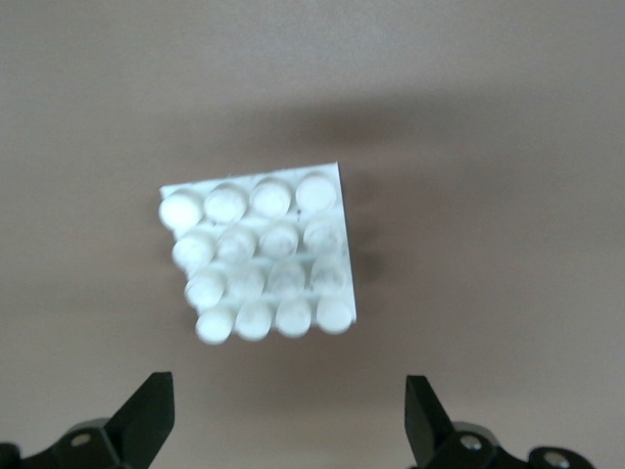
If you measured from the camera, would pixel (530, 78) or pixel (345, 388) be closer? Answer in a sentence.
The nearer one is pixel (530, 78).
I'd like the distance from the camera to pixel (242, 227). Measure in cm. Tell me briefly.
Roughly 29 centimeters from the viewpoint.
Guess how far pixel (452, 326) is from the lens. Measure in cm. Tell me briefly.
Somewhere near 32 centimeters.
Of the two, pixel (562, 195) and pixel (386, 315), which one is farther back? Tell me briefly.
Pixel (386, 315), I'd say.
